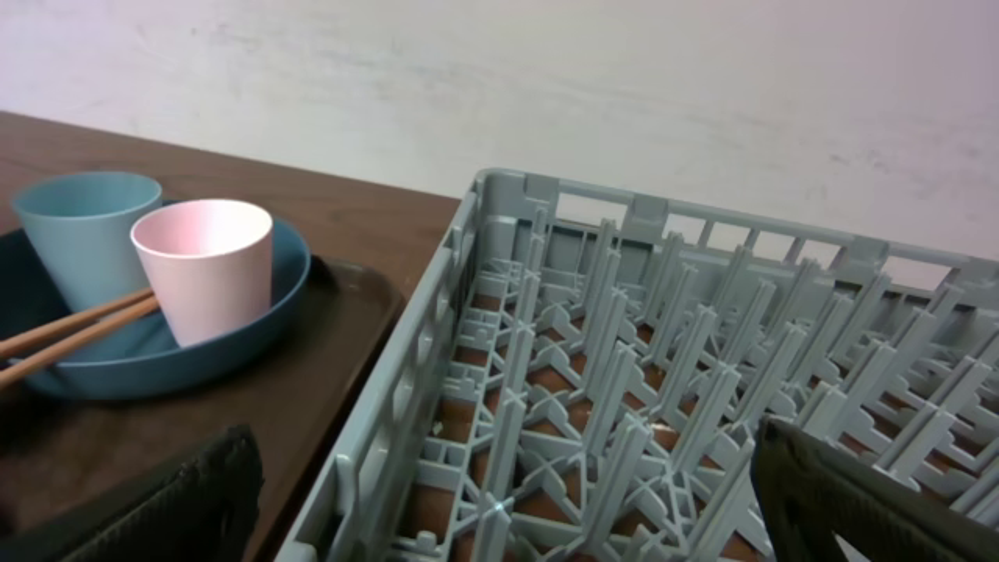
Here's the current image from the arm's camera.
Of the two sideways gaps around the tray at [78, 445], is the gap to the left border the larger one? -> no
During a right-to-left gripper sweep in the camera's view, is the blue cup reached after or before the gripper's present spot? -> after
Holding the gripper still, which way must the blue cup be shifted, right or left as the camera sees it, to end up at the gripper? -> right
